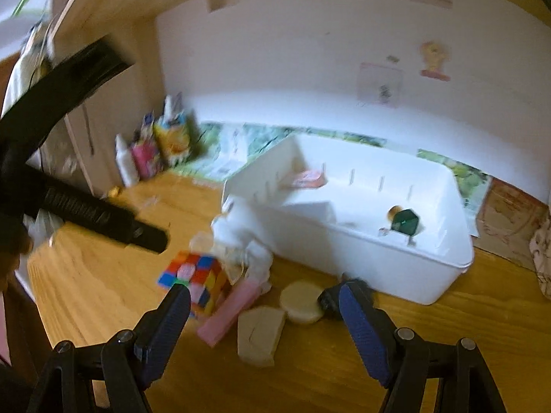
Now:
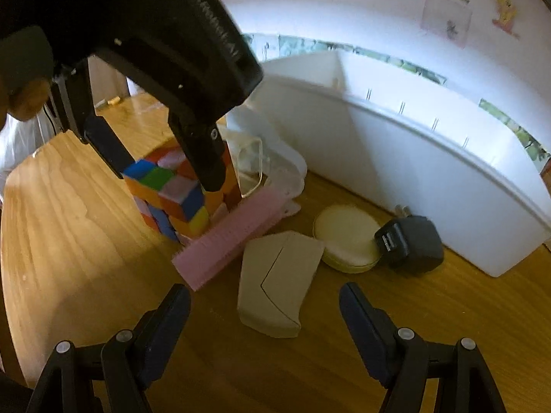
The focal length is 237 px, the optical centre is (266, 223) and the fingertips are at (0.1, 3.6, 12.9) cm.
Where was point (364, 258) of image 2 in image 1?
[311, 314]
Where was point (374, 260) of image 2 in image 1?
[319, 314]
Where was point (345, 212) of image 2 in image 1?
[299, 285]
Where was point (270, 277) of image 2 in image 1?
[254, 333]
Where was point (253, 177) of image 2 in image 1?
[238, 268]
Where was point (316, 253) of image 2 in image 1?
[280, 316]
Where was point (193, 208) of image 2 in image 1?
[205, 301]
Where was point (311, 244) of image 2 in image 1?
[277, 312]
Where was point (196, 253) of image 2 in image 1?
[210, 325]
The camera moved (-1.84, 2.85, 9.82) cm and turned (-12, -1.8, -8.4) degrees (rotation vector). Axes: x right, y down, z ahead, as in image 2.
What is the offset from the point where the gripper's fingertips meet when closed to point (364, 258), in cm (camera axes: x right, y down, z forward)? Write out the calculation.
Match in image 1: (311, 314)
Lens distortion: small
Corrected for the turn = (311, 314) rotated by (12, 1.8, 8.4) degrees = (306, 267)
Disparity in x = 306 − 364 = -58 px
Pixels from centre = 306 − 266 = 40 px
Depth = (focal length × move right − pixels from centre × move ahead) / disparity = (237 × (-1.84) − 40 × 9.82) / (-58) = (-436.08 − 392.8) / (-58) = -828.88 / (-58) = 14.3 cm
Right of the camera ≈ 6.3 cm
Down from the camera ≈ 2.3 cm
From the fingertips = (right, down, depth) − fingertips = (6.3, 2.3, 14.3) − (0.1, 3.6, 12.9) = (6.2, -1.3, 1.4) cm
Would the fingertips close on that exact spot? no
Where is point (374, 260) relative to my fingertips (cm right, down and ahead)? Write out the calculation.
Match in image 1: (319, 314)
Lens distortion: too large to triangulate
Estimated depth ≈ 13.7 cm
Right of the camera ≈ 6.8 cm
Down from the camera ≈ 2.3 cm
From the fingertips = (right, down, depth) − fingertips = (6.8, 2.3, 13.7) − (0.1, 3.6, 12.9) = (6.7, -1.3, 0.8) cm
Would the fingertips close on that exact spot? no
